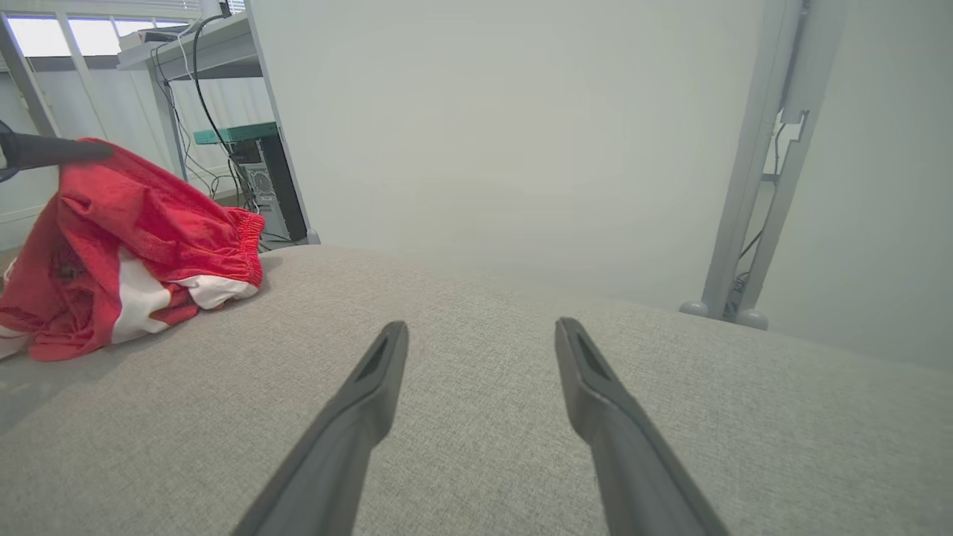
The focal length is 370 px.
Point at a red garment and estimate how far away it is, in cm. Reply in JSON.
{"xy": [137, 254], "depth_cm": 29.2}
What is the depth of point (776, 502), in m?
0.145
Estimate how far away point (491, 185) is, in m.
0.652
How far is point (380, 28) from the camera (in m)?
0.635
